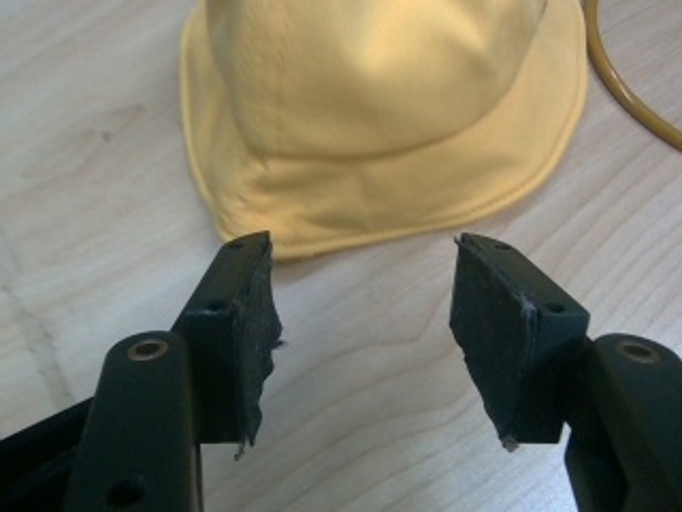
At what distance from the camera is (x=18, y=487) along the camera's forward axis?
0.191 ft

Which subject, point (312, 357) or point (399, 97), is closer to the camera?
point (399, 97)

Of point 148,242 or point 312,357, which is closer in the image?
point 312,357

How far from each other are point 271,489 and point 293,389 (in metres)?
0.034

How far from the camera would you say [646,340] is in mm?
74

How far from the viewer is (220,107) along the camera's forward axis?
0.185 m

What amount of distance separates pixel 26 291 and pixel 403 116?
0.546 feet

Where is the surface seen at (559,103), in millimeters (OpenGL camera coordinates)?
(89, 63, -193)

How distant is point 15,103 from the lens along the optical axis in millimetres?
223

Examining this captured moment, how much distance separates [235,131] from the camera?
0.158 metres

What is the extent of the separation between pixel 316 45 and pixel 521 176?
3.84 inches

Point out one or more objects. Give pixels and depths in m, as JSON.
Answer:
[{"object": "hat", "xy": [382, 107], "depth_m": 0.139}]

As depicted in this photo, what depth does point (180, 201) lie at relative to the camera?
199 mm

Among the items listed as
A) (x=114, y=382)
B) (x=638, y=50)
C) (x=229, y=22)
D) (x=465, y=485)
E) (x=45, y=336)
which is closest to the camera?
(x=114, y=382)

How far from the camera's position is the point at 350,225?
176mm

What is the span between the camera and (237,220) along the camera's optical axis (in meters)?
0.166

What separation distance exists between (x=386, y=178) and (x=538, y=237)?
69mm

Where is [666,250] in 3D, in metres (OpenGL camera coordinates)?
(0.124, 0.002, -0.181)
